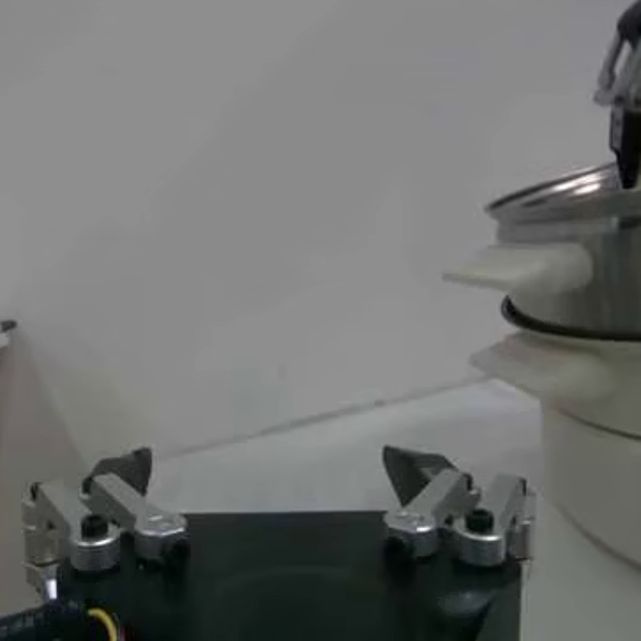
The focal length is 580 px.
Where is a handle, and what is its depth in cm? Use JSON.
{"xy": [560, 373], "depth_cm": 31.4}
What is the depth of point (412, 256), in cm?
67.5
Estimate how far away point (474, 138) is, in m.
0.644
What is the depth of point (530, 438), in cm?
52.3
